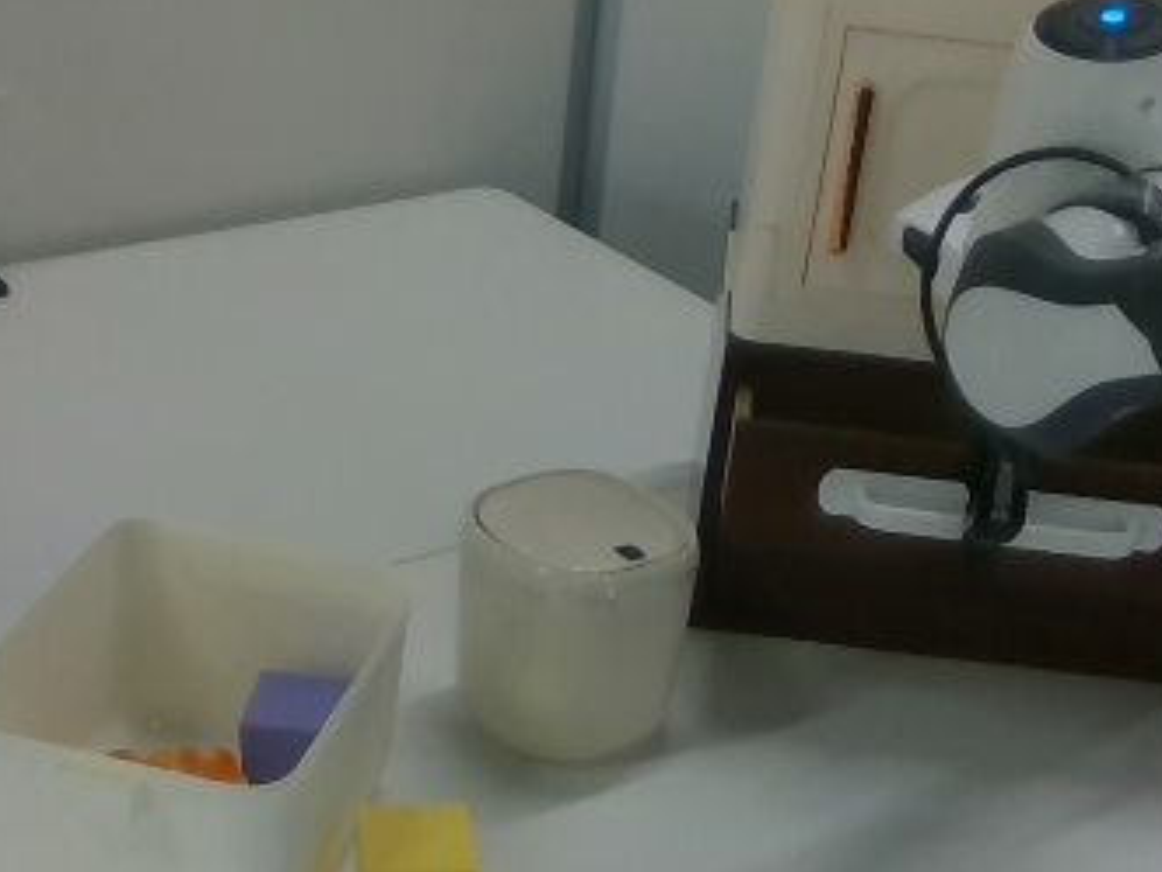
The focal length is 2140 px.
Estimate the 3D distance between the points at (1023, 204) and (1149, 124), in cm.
7.7
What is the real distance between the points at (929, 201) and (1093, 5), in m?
0.163
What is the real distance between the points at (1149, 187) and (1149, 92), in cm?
4.2
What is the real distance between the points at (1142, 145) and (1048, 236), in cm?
7.7
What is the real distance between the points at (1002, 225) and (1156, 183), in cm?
10.3
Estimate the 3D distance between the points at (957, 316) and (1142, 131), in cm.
11.8
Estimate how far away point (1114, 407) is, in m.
0.906
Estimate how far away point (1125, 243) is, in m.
0.915
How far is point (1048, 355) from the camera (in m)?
0.907
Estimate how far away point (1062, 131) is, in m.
0.967
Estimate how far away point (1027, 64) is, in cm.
96.7
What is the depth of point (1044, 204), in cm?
99.9
